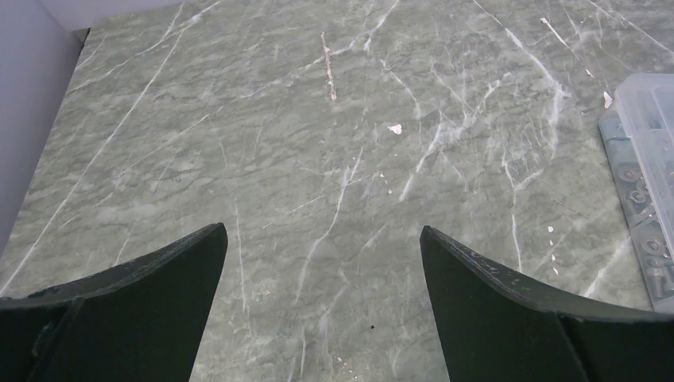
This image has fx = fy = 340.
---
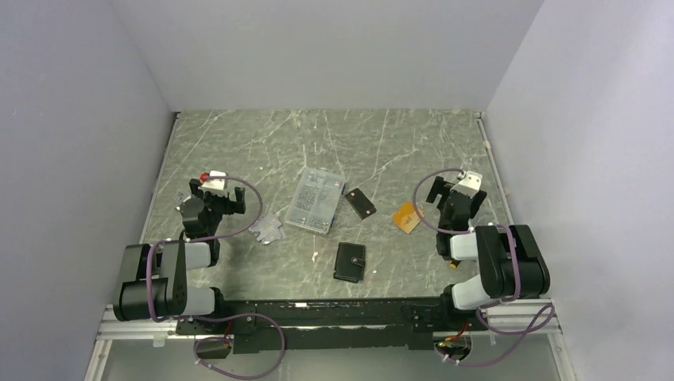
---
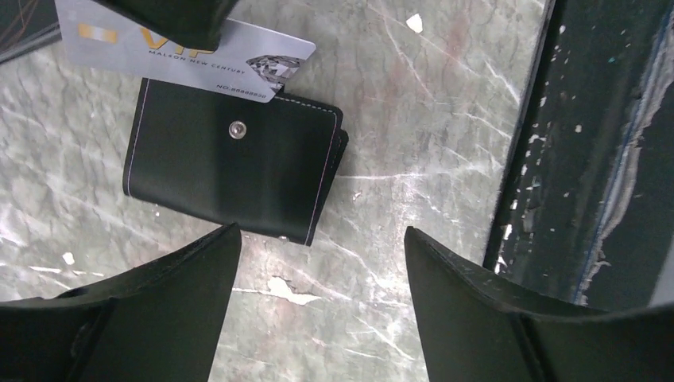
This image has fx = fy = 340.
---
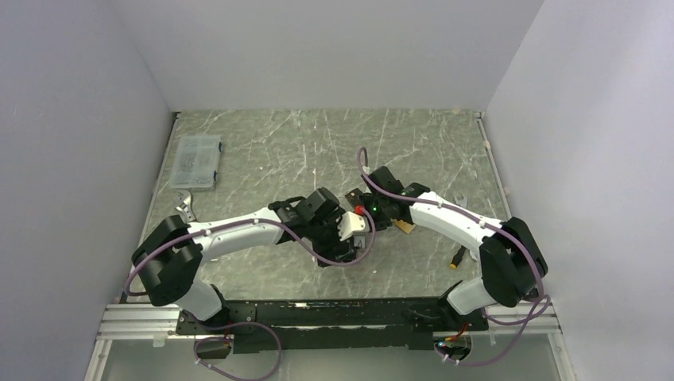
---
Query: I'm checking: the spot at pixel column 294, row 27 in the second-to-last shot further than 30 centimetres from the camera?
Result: No
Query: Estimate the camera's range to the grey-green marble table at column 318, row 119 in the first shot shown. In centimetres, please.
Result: 30.5
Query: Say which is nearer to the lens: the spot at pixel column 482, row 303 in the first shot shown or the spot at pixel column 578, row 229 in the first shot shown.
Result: spot at pixel column 482, row 303 in the first shot shown
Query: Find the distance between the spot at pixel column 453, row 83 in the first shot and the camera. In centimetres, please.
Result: 31.0
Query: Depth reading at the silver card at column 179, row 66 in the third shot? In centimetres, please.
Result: 14.3
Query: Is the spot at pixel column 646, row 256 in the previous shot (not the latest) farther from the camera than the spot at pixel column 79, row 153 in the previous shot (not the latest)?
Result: Yes
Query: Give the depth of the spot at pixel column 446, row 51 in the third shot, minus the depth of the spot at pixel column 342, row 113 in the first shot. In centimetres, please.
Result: -11.0
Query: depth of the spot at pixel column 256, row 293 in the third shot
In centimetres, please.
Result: 21.8
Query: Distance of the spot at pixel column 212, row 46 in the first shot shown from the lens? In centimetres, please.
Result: 37.6
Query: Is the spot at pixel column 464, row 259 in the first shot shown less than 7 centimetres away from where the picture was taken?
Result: No
